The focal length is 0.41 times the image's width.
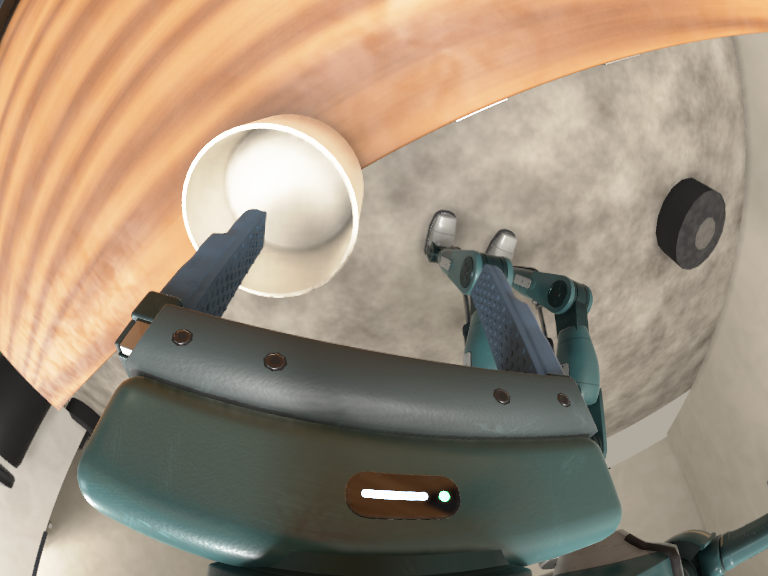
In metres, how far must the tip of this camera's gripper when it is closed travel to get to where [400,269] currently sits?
1.093

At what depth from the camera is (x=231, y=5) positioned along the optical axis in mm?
121

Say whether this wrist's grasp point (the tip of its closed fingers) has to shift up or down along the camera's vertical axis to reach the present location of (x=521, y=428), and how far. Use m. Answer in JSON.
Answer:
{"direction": "down", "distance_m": 0.047}

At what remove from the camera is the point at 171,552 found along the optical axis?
317.6 centimetres

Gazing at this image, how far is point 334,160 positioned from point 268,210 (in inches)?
3.60

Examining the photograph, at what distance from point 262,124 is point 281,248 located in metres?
0.110

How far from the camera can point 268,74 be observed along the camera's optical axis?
15.3 cm

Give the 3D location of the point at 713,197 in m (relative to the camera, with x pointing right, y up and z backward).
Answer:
(1.500, 0.412, -0.807)

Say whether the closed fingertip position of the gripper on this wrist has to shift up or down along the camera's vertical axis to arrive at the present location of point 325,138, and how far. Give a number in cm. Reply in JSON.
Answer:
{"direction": "up", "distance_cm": 5.8}

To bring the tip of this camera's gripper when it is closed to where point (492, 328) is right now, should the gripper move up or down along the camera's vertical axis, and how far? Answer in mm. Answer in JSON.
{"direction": "down", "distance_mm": 35}

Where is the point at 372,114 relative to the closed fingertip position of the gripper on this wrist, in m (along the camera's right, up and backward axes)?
(-0.003, 0.090, -0.020)

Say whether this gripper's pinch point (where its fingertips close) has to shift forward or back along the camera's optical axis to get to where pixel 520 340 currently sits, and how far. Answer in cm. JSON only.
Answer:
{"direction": "back", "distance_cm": 4.1}

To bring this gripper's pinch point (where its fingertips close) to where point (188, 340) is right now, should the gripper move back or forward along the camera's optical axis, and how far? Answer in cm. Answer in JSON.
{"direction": "back", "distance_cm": 9.8}

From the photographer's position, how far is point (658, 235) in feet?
3.597

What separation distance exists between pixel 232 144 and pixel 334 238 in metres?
0.095

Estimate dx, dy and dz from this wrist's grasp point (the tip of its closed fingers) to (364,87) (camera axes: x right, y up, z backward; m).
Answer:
(-0.008, 0.104, -0.010)

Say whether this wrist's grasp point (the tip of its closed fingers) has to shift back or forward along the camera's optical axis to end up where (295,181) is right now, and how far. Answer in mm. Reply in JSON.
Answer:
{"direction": "forward", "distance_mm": 41}

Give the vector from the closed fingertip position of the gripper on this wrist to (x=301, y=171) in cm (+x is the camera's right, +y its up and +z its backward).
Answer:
(-5.0, 5.9, -3.8)

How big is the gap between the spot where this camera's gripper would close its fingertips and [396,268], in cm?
108.9

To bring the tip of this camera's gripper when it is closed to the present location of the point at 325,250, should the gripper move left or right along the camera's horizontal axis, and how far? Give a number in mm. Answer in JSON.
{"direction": "left", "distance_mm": 35}
